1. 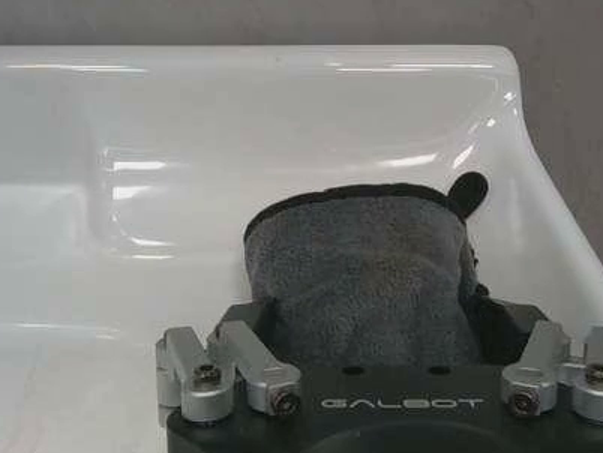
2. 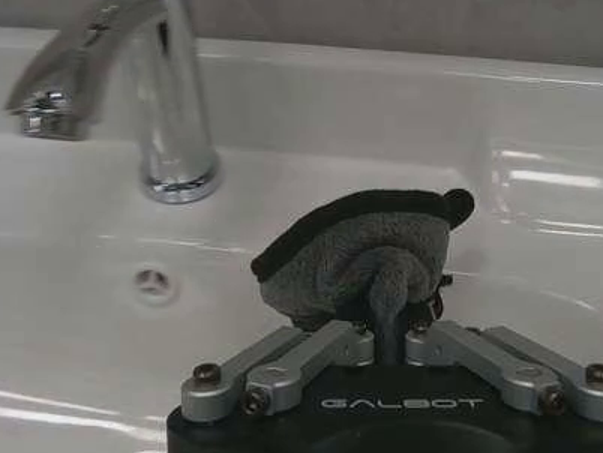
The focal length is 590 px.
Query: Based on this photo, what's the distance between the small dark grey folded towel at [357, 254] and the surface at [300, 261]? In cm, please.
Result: 2.0 cm
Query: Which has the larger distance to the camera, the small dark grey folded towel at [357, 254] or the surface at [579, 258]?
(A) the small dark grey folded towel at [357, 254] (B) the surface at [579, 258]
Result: (B)
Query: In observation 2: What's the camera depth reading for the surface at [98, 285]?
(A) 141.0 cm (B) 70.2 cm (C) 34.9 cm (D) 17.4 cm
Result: (C)
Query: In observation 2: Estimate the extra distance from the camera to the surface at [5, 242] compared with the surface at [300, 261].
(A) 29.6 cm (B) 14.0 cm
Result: (B)
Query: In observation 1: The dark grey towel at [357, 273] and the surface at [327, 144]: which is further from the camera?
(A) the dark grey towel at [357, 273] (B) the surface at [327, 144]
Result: (B)
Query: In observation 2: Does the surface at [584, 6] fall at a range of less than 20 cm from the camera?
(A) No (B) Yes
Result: (A)
